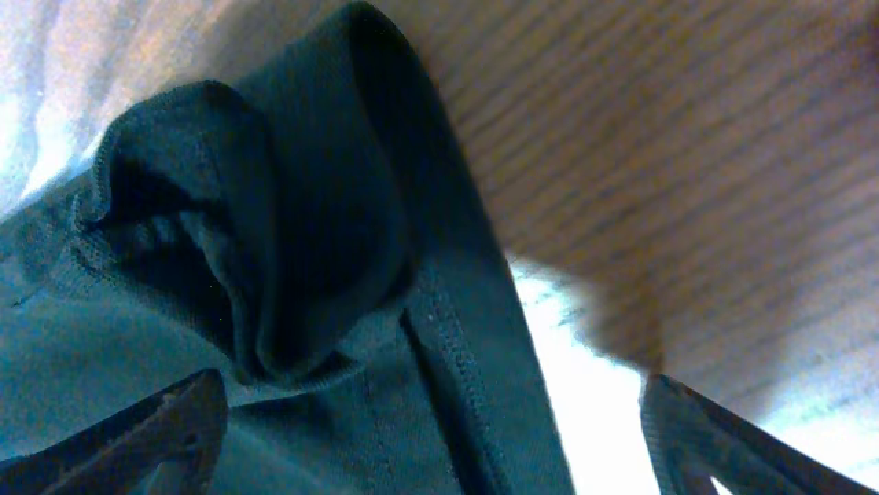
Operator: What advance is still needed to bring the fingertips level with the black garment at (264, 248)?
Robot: 3.1 centimetres
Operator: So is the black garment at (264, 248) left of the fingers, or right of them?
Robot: Left
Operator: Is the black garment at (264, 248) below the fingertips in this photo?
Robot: No
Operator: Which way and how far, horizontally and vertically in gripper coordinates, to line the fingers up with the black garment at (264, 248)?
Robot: 4.3 centimetres to the left; 2.3 centimetres up
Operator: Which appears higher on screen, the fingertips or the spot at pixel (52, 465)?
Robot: The fingertips
